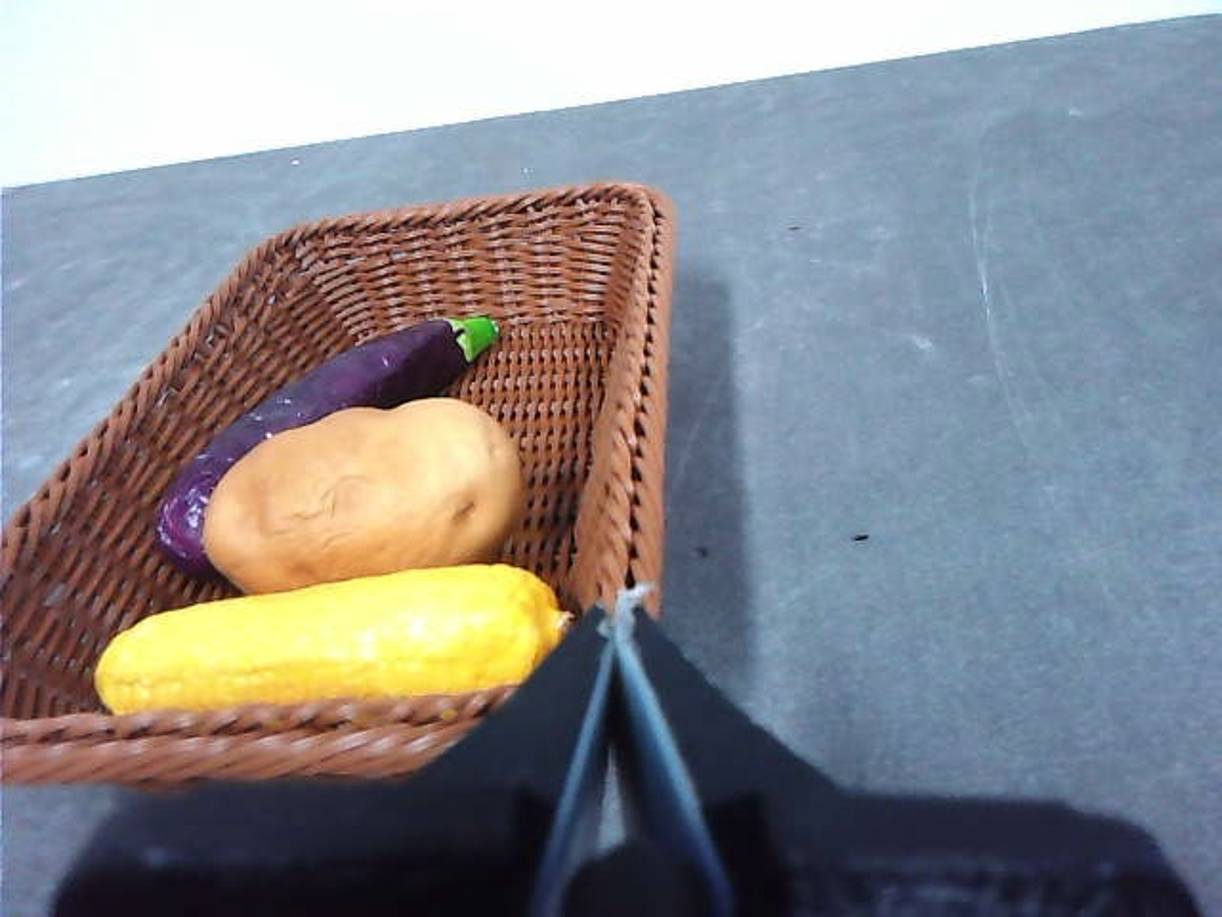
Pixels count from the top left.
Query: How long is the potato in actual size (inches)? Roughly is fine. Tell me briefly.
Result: In real life, the potato is about 4 in long.
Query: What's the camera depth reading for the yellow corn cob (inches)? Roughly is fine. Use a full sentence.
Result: Along the camera's viewing axis, the yellow corn cob is 8 in out.
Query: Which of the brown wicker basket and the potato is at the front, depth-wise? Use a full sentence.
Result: Between the brown wicker basket and the potato, the one closer to the camera is the potato.
